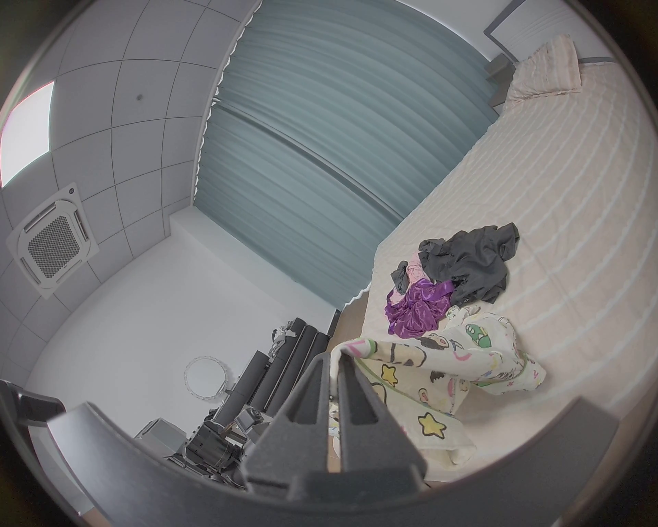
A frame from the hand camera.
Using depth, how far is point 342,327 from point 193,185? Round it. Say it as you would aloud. Two hundred ninety-five centimetres
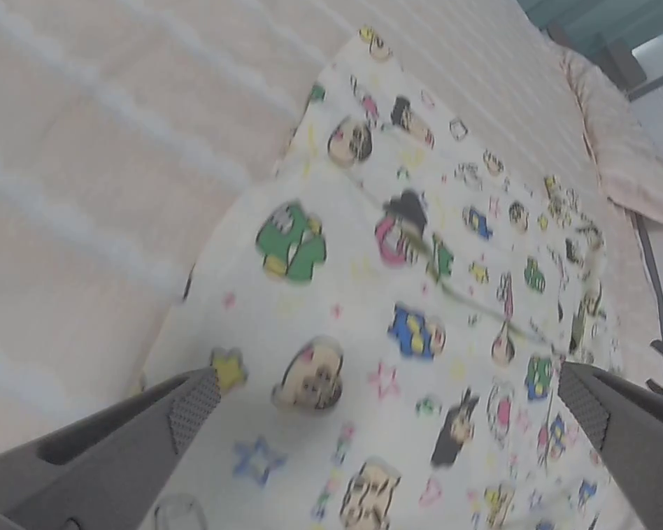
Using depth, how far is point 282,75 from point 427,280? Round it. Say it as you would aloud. Twenty centimetres
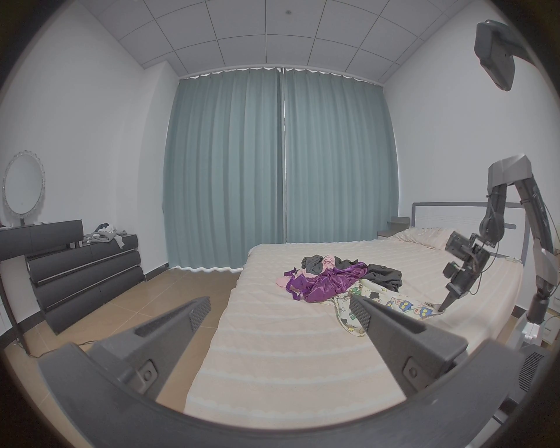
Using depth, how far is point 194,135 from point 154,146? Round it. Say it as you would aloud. Fifty-four centimetres
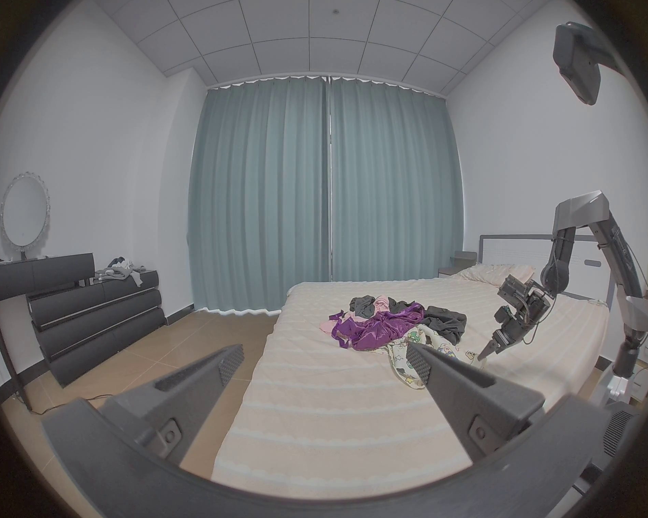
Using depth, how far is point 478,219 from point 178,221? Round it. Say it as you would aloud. Three hundred thirty-two centimetres
